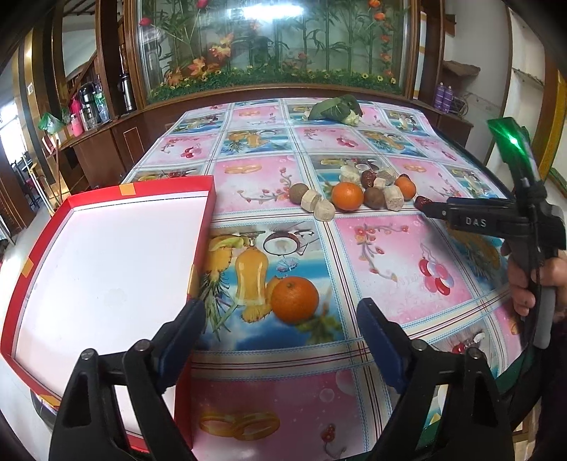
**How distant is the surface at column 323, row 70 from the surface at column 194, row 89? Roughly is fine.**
0.80 m.

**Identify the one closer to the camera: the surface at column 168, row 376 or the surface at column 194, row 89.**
The surface at column 168, row 376.

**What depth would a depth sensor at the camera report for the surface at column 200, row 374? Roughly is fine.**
0.12 m.

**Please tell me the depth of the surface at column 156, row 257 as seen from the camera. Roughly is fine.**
0.18 m.

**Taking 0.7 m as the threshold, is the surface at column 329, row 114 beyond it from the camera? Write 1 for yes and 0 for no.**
0

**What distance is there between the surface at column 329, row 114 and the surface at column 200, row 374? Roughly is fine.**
0.54 m.

